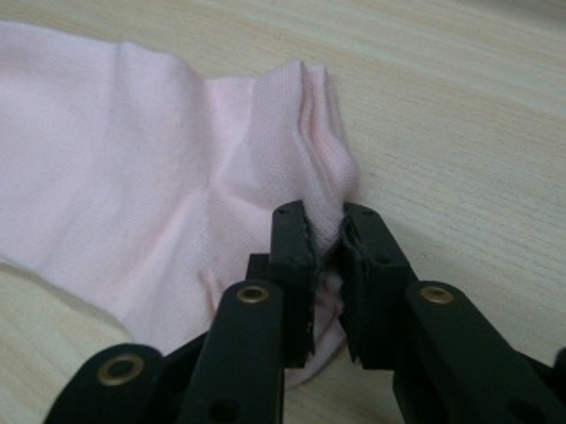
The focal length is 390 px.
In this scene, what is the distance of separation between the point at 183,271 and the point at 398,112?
0.086m

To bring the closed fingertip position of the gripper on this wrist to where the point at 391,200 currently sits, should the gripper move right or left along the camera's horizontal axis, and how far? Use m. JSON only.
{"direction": "right", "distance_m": 0.023}

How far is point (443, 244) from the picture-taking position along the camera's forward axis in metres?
0.112

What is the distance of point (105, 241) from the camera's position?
4.02 inches

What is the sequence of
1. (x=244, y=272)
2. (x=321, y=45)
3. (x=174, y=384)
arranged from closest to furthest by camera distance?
(x=174, y=384) → (x=244, y=272) → (x=321, y=45)

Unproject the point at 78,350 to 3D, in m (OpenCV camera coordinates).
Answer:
(-0.064, 0.043, 0.120)

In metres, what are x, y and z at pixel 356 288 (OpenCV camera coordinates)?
(0.015, 0.016, 0.078)

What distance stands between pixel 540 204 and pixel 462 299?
6.5 centimetres

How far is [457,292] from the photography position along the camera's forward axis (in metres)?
0.069

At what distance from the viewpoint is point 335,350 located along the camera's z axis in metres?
0.103

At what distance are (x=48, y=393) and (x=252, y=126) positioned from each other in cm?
10.2

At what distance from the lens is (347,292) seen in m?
0.085

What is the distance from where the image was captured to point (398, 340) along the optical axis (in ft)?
0.241

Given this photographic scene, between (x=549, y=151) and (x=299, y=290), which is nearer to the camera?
(x=299, y=290)

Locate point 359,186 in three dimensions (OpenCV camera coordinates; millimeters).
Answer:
(24, -8, 122)

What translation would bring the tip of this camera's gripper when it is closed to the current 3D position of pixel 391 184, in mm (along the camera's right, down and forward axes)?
(24, -17, 8)

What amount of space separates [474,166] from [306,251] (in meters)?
0.072

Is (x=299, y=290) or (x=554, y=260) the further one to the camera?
(x=554, y=260)

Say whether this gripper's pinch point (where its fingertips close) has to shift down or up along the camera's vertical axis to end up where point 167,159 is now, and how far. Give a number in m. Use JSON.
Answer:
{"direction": "up", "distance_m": 0.023}

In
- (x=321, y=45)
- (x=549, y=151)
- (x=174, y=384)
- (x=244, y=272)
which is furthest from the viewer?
(x=321, y=45)

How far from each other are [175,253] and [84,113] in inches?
2.42

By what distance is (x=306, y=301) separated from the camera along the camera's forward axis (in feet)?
0.246

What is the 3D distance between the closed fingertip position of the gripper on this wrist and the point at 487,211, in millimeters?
51

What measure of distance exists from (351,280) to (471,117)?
0.077 meters

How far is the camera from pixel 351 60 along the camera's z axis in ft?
0.447

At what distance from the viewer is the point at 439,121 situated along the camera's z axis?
0.124 m
